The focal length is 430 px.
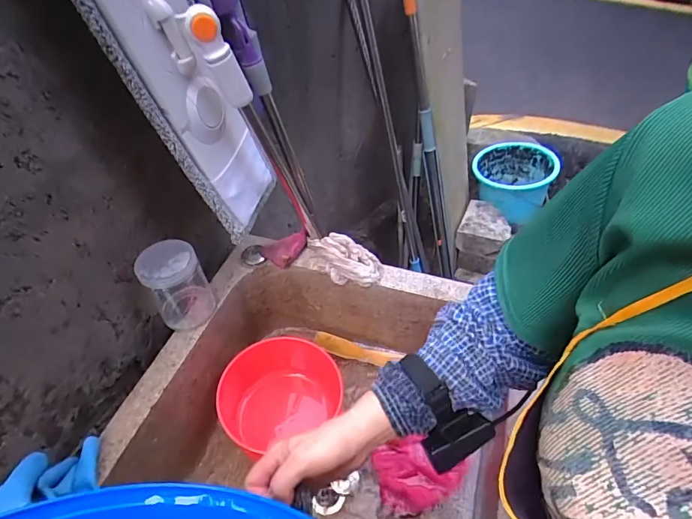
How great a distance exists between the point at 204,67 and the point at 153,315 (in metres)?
0.380

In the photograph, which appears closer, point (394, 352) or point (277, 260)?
point (277, 260)

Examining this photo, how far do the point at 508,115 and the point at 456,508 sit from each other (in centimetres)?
228.7

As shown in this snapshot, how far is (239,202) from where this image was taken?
2.081 ft

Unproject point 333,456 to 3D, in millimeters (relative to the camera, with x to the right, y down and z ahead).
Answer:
(-11, 175, 380)

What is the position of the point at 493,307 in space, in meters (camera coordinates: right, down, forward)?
(0.145, 0.048, 0.421)

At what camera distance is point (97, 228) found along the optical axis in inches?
21.20

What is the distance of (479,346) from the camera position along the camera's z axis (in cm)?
40.9

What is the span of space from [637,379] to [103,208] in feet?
1.884

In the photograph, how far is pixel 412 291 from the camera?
71.4 cm

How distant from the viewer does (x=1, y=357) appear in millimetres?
450

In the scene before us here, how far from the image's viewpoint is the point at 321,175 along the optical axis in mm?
1320

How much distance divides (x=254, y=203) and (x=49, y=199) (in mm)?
275

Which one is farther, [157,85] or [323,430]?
[157,85]

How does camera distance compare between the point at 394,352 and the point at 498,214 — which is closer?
the point at 394,352

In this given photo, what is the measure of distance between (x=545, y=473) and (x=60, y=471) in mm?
538

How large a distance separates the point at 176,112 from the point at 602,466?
0.530 metres

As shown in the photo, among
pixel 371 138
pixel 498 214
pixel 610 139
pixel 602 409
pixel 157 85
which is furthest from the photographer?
pixel 610 139

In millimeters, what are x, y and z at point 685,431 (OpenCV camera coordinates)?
(151, 77, 191)

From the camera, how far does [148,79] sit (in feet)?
1.562

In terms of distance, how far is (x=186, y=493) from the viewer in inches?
11.43

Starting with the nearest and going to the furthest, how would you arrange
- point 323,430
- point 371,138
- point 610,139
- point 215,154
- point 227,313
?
1. point 323,430
2. point 215,154
3. point 227,313
4. point 371,138
5. point 610,139

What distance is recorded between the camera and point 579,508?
231 mm
